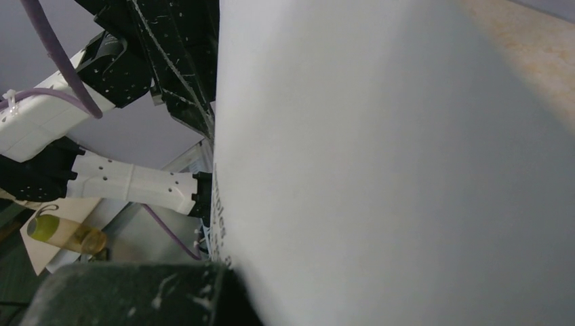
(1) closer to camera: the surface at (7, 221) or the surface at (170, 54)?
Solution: the surface at (170, 54)
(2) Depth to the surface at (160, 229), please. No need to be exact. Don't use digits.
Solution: seventy-seven centimetres
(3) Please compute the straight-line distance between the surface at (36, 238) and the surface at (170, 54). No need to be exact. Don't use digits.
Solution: seventy-seven centimetres
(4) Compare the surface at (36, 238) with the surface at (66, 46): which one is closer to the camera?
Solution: the surface at (66, 46)
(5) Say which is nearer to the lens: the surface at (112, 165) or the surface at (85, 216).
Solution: the surface at (112, 165)
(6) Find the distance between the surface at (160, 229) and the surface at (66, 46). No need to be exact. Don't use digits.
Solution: forty-six centimetres
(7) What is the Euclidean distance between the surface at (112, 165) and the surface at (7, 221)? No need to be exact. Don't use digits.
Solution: three hundred nine centimetres
